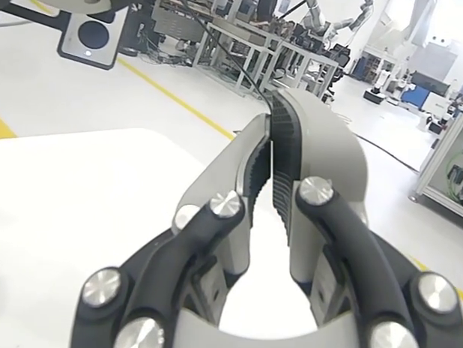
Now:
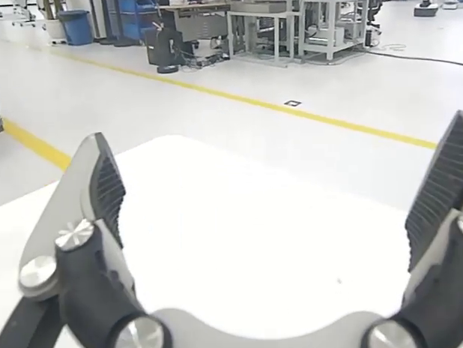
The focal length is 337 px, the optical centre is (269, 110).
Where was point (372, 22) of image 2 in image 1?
[330, 88]
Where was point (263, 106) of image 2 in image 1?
[210, 127]
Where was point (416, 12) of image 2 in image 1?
[365, 94]
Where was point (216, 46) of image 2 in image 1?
[182, 48]
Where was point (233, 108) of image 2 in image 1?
[180, 117]
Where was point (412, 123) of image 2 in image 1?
hidden
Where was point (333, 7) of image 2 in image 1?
[305, 61]
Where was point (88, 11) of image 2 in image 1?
out of view
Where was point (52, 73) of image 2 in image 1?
out of view
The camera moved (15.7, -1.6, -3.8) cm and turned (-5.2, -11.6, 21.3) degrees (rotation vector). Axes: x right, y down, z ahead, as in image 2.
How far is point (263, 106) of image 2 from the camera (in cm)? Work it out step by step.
In image 1: (210, 127)
Lens distortion: small
Without the rotation = (210, 127) rotated by (5.2, 11.6, -21.3) degrees = (282, 104)
Disparity in x = 282 − 263 = 19 px
Pixels from centre = 282 − 269 = 13 px
Depth = (focal length × move right − pixels from centre × move ahead) / disparity = (337 × 15.7 − 13 × (-3.8)) / 19 = (5290.9 − (-49.4)) / 19 = 5340.3 / 19 = 281.1 cm
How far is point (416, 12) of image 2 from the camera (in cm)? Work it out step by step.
In image 1: (365, 94)
Lens distortion: small
Without the rotation = (365, 94) rotated by (5.2, 11.6, -21.3) degrees = (425, 11)
Disparity in x = 425 − 416 = 9 px, too small to triangulate
Depth by eye ≈ 610.2 cm
